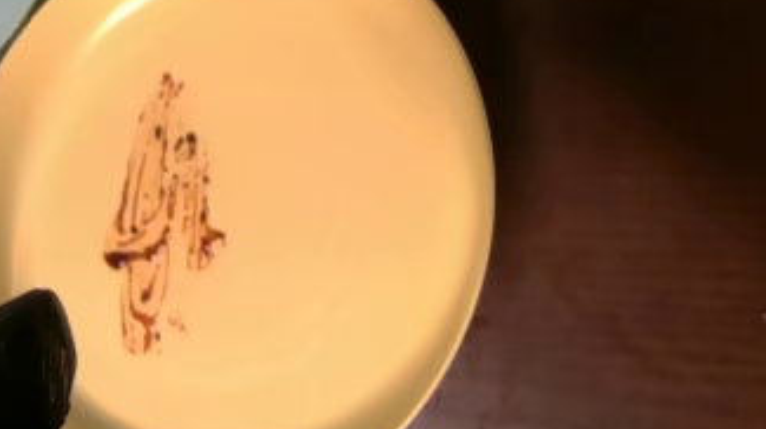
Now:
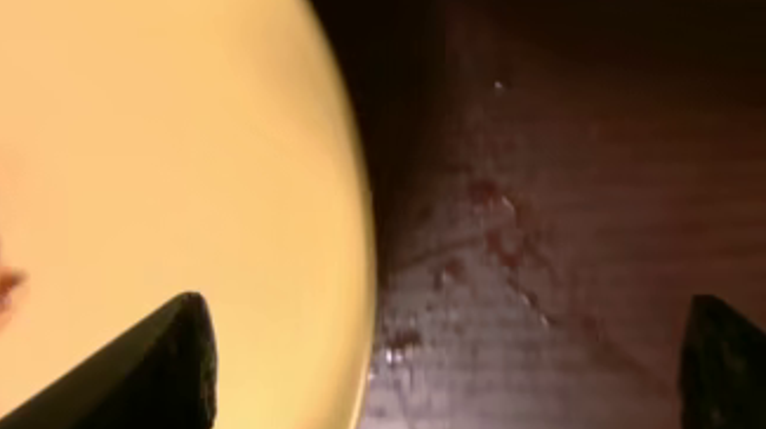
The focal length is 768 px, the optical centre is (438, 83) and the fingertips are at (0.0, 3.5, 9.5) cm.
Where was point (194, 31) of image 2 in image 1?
[370, 84]
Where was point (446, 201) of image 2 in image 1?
[521, 221]
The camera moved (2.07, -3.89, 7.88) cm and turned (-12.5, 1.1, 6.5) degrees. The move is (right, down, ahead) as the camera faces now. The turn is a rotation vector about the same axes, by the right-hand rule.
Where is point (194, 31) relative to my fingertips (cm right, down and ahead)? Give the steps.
Match in image 1: (370, 84)
Lens distortion: small
Without the rotation = (370, 84) rotated by (12.5, -1.1, -6.5) degrees = (344, -77)
Parallax in x = 344 - 194 = 150 px
Pixels from centre = 344 - 438 = -94 px
Depth = (focal length * move right - pixels from centre * move ahead) / parallax = (768 * 2.07 - (-94) * 7.88) / 150 = (1589.76 - (-740.72)) / 150 = 2330.48 / 150 = 15.5 cm
Right of the camera = (x - centre x) * depth / focal length = (194 - 438) * 15.5 / 768 = -4.9 cm
Down from the camera = (y - centre y) * depth / focal length = (31 - 83) * 15.5 / 768 = -1.0 cm
Offset = (right, down, depth) - fingertips = (-4.9, -1.0, 15.5) - (0.0, 3.5, 9.5) = (-4.9, -4.5, 6.0) cm
Is that point where the fingertips would close? no
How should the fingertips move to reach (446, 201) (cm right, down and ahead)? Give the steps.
Match in image 1: (521, 221)
Lens distortion: small
Without the rotation = (521, 221) rotated by (12.5, -1.1, -6.5) degrees = (510, 43)
Parallax in y = 43 - 201 = -158 px
Pixels from centre = 43 - 83 = -40 px
Depth = (focal length * move down - pixels from centre * move ahead) / parallax = (768 * (-3.89) - (-40) * 7.88) / (-158) = (-2987.52 - (-315.2)) / (-158) = -2672.32 / (-158) = 16.9 cm
Right of the camera = (x - centre x) * depth / focal length = (446 - 438) * 16.9 / 768 = 0.2 cm
Down from the camera = (y - centre y) * depth / focal length = (201 - 83) * 16.9 / 768 = 2.6 cm
Offset = (right, down, depth) - fingertips = (0.2, 2.6, 16.9) - (0.0, 3.5, 9.5) = (0.2, -0.9, 7.4) cm
Is that point where the fingertips would close? no
